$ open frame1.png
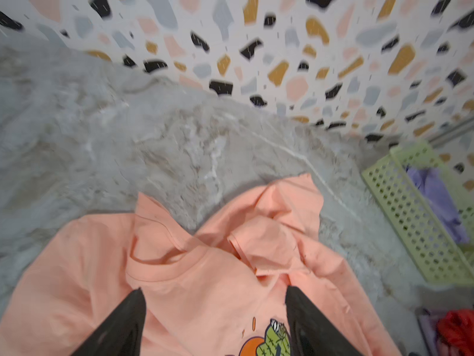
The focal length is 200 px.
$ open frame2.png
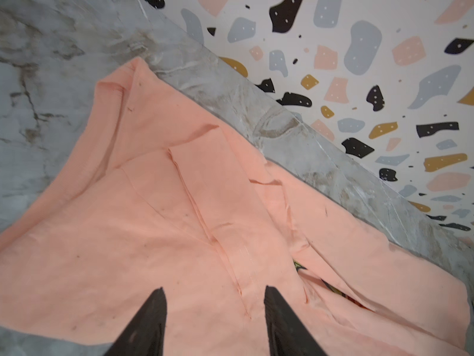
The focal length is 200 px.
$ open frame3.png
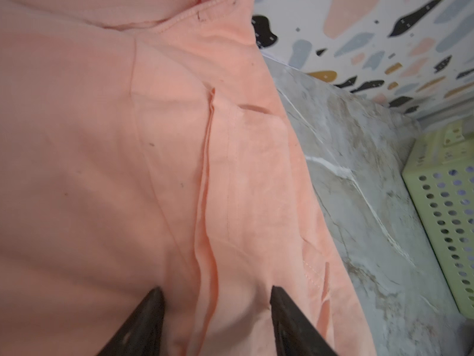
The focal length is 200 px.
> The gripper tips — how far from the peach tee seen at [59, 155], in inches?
3.7 inches
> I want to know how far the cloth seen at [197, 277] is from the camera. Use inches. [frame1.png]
9.7 inches
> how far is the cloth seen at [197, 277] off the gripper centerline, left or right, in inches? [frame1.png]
Left: 0.8 inches
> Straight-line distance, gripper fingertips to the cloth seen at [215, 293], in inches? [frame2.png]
4.9 inches
